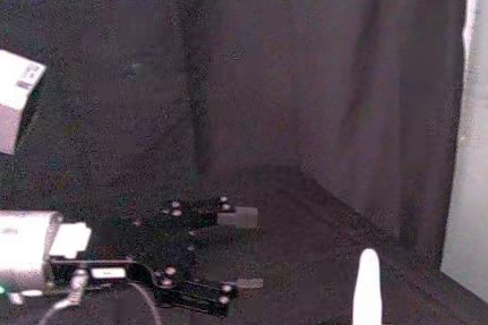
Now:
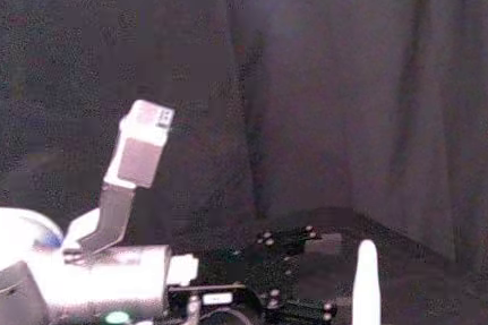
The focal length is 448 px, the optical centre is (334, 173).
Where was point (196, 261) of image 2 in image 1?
[88, 230]
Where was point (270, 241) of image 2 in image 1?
[177, 212]
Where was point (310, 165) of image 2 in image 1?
[257, 123]
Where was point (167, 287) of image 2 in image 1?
[49, 258]
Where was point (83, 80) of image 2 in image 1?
out of view
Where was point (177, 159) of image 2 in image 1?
[109, 105]
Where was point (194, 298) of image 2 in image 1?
[80, 271]
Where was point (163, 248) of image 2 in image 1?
[49, 215]
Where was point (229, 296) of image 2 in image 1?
[121, 271]
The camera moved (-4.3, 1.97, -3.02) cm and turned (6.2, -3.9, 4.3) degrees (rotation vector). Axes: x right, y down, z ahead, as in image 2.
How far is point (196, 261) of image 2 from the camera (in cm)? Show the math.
In image 1: (88, 230)
Lens distortion: small
Corrected for the turn = (88, 230) rotated by (-6.2, 3.9, -4.3) degrees = (128, 294)
Parallax in x = 128 - 196 = -68 px
Pixels from centre = 128 - 334 = -206 px
Depth = (focal length * move right - pixels from centre * move ahead) / parallax = (448 * (-4.3) - (-206) * (-3.02)) / (-68) = (-1926.4 - 622.12) / (-68) = -2548.52 / (-68) = 37.5 cm
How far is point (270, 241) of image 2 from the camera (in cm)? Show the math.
In image 1: (177, 212)
Lens distortion: small
Corrected for the turn = (177, 212) rotated by (-6.2, 3.9, -4.3) degrees = (213, 271)
Parallax in x = 213 - 270 = -57 px
Pixels from centre = 213 - 334 = -121 px
Depth = (focal length * move right - pixels from centre * move ahead) / parallax = (448 * (-4.3) - (-121) * (-3.02)) / (-57) = (-1926.4 - 365.42) / (-57) = -2291.82 / (-57) = 40.2 cm
